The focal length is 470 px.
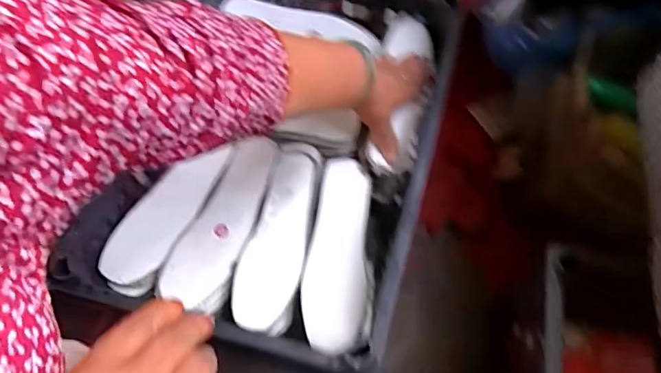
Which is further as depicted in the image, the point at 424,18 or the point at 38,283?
the point at 424,18

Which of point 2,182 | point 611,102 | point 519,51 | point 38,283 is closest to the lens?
point 2,182

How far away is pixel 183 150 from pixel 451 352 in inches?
20.80

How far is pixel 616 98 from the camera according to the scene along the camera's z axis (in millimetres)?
616

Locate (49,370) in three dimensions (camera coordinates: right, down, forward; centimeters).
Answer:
(-14.2, 9.3, 24.0)

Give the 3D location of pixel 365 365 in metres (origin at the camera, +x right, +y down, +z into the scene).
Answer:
(0.031, 0.158, 0.419)

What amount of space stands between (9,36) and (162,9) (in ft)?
0.39

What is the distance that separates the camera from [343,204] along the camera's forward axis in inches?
22.44

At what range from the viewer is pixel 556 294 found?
449 millimetres

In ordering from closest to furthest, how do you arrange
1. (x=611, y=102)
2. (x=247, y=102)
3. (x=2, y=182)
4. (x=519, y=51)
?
(x=2, y=182) → (x=247, y=102) → (x=611, y=102) → (x=519, y=51)

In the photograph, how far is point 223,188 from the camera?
1.914 feet

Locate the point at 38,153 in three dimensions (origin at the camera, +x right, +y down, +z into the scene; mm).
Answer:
(-138, -16, 225)

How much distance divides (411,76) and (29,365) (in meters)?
0.51

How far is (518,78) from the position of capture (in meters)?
0.75

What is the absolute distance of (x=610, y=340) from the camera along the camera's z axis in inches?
22.60

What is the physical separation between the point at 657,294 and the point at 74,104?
478 mm

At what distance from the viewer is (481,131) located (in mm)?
820

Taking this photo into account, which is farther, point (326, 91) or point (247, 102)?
point (326, 91)

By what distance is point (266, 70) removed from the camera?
0.36 metres

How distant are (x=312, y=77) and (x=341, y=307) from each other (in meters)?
0.24

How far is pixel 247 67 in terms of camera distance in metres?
0.35

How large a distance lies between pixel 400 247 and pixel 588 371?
31.4 centimetres

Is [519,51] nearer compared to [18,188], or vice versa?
[18,188]
